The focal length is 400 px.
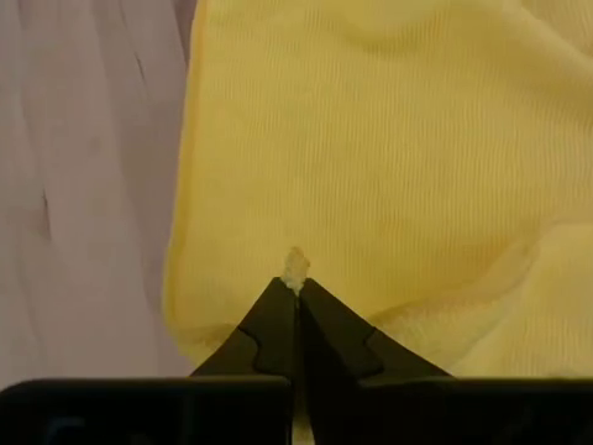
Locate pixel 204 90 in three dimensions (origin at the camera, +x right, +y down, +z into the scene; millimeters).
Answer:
(-46, -65, 194)

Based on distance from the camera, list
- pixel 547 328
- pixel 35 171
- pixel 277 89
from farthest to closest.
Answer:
pixel 35 171 → pixel 277 89 → pixel 547 328

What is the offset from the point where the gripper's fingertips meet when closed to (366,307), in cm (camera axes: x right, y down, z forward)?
(2.9, 1.8, 6.7)

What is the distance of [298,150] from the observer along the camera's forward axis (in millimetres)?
188

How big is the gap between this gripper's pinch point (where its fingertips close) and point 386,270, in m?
0.078

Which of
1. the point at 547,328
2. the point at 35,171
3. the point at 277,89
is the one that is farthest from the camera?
the point at 35,171

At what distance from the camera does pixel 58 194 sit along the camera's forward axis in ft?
0.689

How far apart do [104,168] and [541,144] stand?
0.213 meters

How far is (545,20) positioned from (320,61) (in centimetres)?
10.2

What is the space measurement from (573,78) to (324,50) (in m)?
0.107

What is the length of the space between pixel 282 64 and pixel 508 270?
0.137m

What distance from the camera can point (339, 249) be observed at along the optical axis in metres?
0.180

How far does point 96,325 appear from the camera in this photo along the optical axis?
0.198 metres

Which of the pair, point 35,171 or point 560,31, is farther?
point 35,171

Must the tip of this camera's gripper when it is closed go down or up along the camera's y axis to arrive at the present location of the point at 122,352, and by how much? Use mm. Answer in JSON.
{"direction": "down", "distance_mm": 47}

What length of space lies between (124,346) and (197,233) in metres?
0.072

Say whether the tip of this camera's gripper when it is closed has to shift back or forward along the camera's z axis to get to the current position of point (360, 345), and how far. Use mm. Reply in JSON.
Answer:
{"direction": "back", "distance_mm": 40}

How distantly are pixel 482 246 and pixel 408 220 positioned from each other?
0.033 metres

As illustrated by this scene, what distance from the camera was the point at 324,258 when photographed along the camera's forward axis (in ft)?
0.589

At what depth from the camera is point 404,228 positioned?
0.587 feet

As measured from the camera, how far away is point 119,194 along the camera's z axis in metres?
0.208

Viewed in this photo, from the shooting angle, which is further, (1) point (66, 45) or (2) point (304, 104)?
(1) point (66, 45)

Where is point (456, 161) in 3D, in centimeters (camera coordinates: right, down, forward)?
(7.0, -2.7, 18.2)

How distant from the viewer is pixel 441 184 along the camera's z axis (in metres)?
0.180

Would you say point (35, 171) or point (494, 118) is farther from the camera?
point (35, 171)

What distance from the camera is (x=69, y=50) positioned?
221 mm

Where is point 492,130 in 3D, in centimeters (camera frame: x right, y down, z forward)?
(8.6, -4.1, 18.4)
